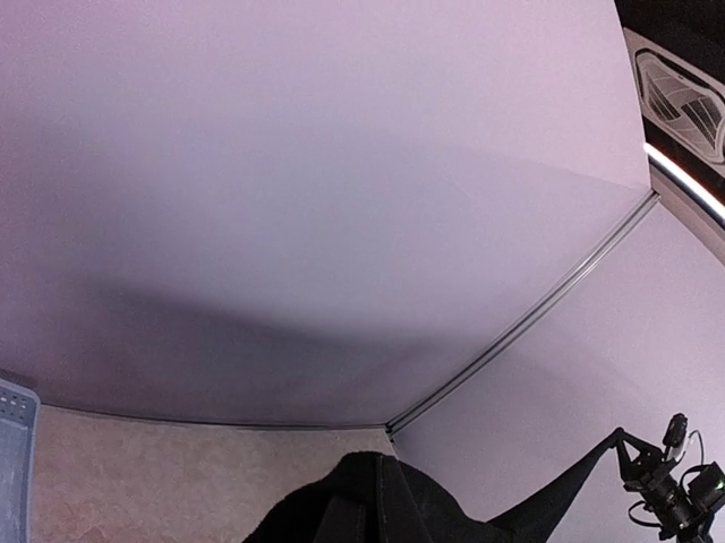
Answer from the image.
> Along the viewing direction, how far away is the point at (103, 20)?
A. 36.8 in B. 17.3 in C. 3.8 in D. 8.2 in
D
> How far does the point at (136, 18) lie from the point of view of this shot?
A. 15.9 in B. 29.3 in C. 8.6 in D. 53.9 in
C
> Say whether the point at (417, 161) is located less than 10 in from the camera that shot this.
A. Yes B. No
B
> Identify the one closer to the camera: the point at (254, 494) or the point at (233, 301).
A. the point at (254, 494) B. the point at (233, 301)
B
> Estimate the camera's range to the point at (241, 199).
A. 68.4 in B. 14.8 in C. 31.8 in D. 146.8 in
B
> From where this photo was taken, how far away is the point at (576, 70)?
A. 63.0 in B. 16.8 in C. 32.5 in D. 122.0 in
B
